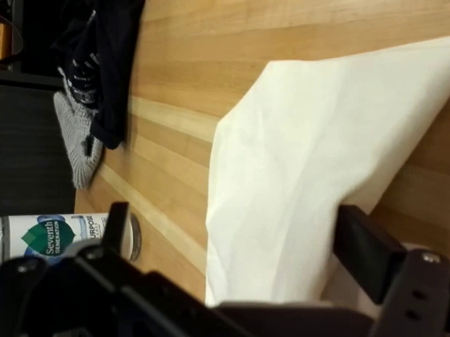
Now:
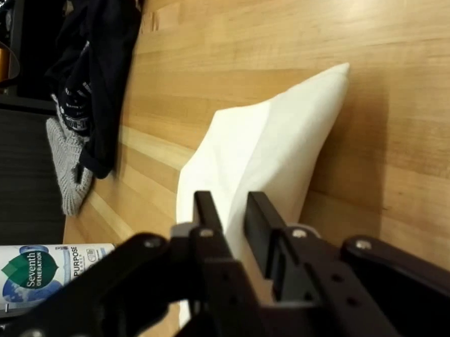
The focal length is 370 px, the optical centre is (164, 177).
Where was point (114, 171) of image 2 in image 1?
[124, 142]
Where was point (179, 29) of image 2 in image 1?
out of view
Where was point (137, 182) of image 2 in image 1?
[148, 151]
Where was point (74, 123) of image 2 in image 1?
[82, 96]
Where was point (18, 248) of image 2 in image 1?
[36, 217]
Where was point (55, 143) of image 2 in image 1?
[63, 117]
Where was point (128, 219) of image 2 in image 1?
[141, 188]
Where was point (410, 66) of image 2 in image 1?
[429, 12]
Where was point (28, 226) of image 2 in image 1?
[37, 202]
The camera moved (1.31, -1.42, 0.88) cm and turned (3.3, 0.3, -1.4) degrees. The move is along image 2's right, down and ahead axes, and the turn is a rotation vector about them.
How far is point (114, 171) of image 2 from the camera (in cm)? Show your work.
Same point in image 1: (124, 142)
Lens distortion: small
Corrected for the turn = (124, 142) rotated by (-3.3, -0.3, 1.4) degrees = (123, 162)
Disparity in x = 123 - 114 = 9 px, too small to triangulate
Depth: about 57.5 cm
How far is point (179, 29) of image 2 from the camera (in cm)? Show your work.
Same point in image 1: out of view, so can't triangulate
Depth: about 41.4 cm
